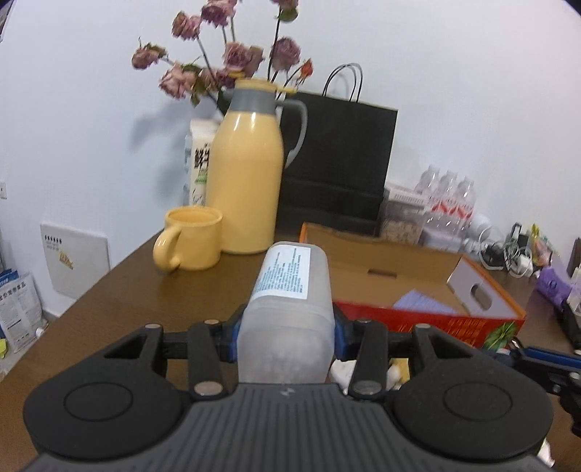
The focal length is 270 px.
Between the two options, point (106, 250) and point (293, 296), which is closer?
point (293, 296)

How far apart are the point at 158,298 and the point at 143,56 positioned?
1.670 feet

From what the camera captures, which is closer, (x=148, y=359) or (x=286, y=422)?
(x=286, y=422)

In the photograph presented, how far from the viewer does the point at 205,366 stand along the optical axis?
2.73 inches

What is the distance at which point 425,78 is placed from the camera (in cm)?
57.2

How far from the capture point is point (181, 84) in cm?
41.4

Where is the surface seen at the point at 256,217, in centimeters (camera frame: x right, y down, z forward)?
(-5.7, -4.3, 47.4)

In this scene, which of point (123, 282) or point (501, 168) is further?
point (501, 168)

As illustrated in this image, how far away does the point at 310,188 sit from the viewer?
0.595m

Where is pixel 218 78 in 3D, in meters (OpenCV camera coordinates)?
(-0.135, -0.313, 0.437)

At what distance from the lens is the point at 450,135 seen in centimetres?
62.3

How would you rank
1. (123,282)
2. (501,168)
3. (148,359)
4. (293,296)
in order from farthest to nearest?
(501,168), (123,282), (293,296), (148,359)

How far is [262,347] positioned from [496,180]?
35.02 inches

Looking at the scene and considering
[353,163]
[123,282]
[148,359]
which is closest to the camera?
[148,359]

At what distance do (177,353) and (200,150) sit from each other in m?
0.486

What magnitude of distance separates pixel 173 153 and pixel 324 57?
484 mm

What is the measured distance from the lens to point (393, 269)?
486mm

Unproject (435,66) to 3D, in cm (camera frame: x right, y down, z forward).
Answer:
(40.6, -48.8, 55.4)

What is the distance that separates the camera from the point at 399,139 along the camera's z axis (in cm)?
64.3

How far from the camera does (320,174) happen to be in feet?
1.922

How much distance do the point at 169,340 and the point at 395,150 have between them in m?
0.709

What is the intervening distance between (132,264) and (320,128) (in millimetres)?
461

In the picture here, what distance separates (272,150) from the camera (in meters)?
0.449
